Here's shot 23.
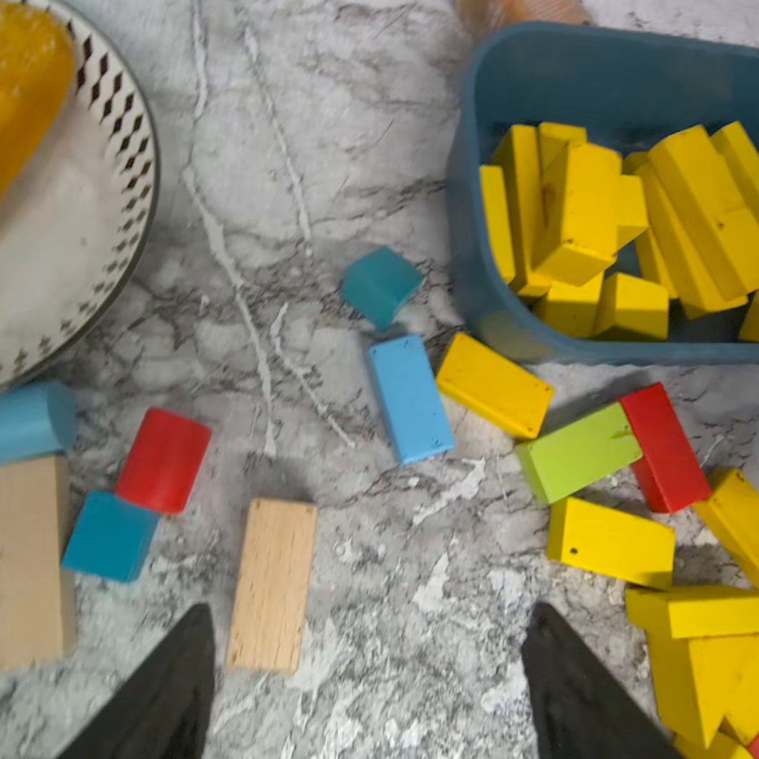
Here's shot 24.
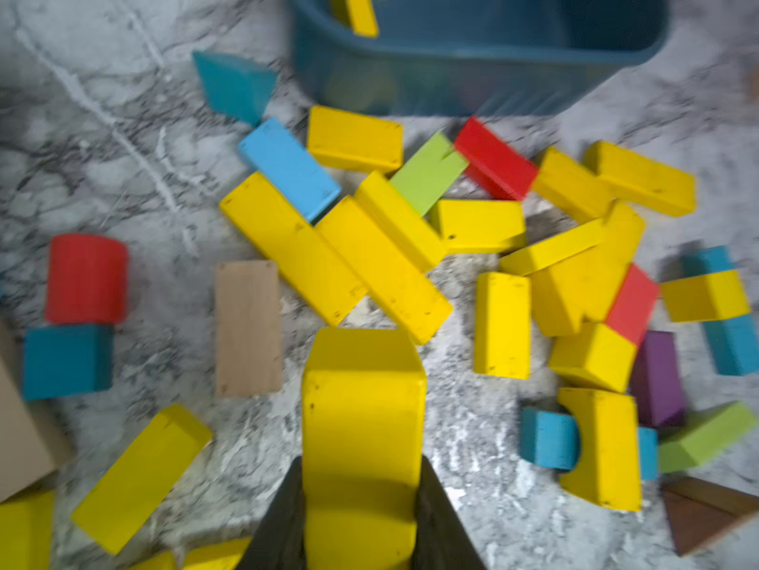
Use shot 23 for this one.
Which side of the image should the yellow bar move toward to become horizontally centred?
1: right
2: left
2
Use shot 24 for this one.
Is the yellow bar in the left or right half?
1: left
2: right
1
